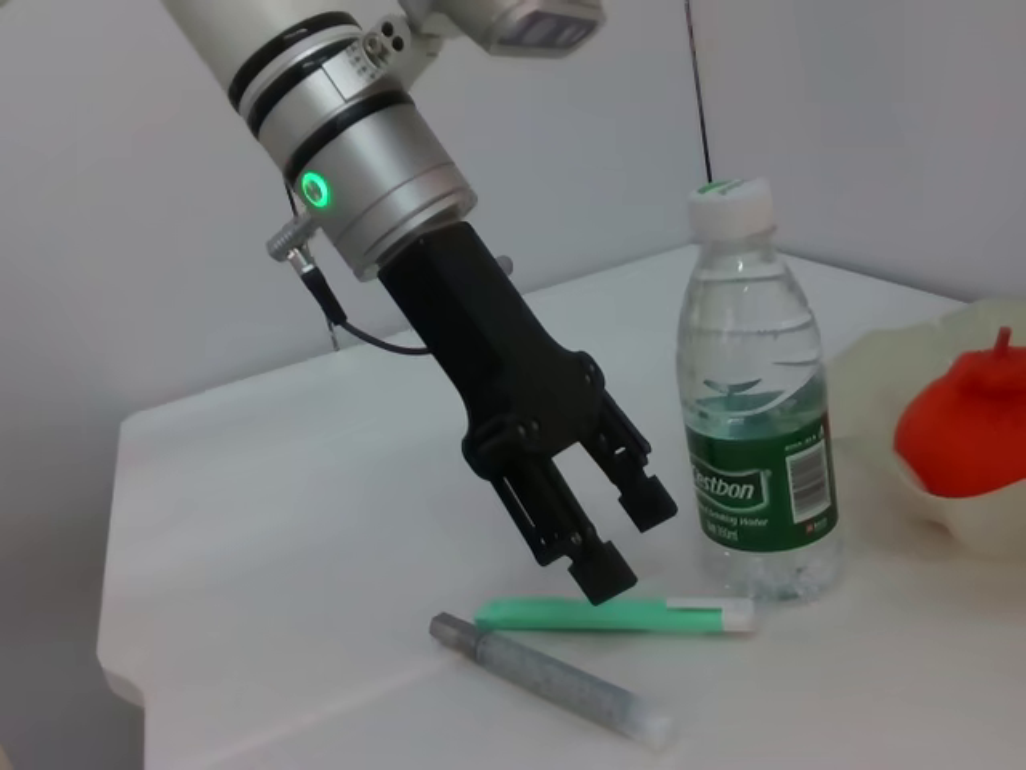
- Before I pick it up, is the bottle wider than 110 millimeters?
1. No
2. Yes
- 1.
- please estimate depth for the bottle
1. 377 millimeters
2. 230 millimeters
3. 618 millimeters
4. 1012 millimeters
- 1.
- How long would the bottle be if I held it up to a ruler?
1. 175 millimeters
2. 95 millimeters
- 1.
